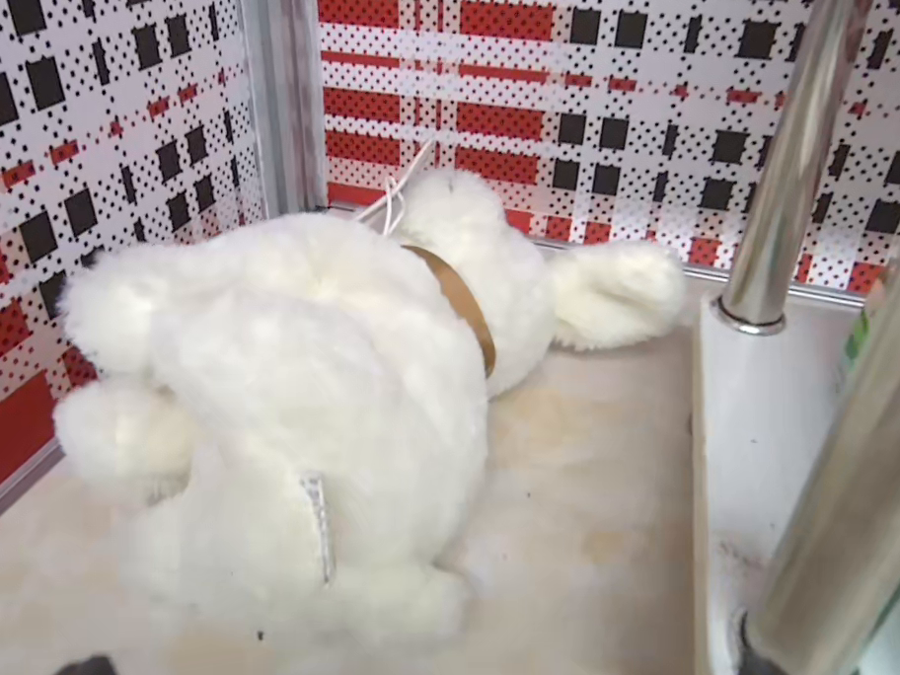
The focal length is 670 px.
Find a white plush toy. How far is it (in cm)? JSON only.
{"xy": [307, 352], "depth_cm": 19.9}
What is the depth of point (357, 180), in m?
0.581
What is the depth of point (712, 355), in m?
0.274
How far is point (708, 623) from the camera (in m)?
0.180
